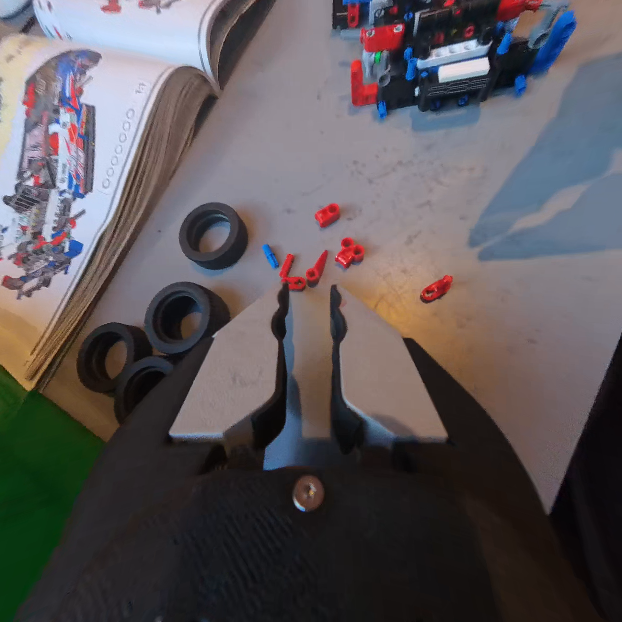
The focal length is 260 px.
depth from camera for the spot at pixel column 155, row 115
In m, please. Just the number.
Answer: 0.175
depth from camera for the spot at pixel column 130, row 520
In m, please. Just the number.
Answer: 0.046
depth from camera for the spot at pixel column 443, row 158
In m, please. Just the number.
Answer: 0.161
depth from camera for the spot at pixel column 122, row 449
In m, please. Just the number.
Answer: 0.060
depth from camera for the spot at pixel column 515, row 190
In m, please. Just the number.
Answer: 0.148
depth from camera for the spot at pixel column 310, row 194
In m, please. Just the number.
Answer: 0.174
